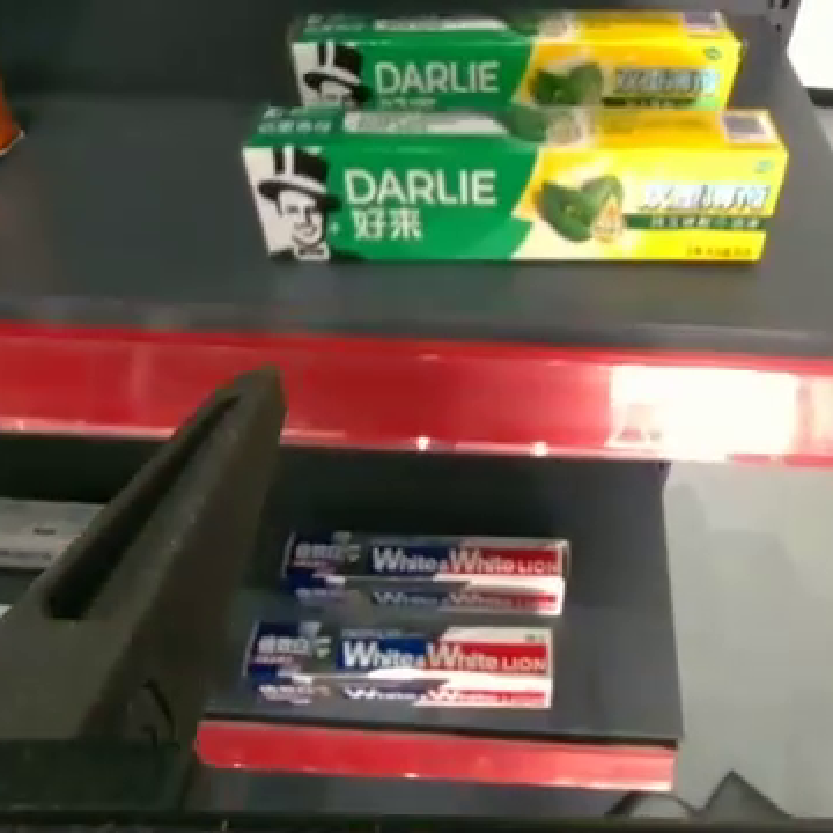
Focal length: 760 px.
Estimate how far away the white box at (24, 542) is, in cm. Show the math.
Actual span ≈ 5.9 cm
Endpoints: (23, 566), (27, 500)
Span in the image = sqrt((27 - 23)^2 + (566 - 500)^2) = 66 px
Distance = focal length * actual span / span in the image = 760 * 5.9 / 66 = 67.9 cm
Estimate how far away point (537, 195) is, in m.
0.268
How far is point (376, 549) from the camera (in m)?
0.618
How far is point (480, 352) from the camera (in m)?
0.262
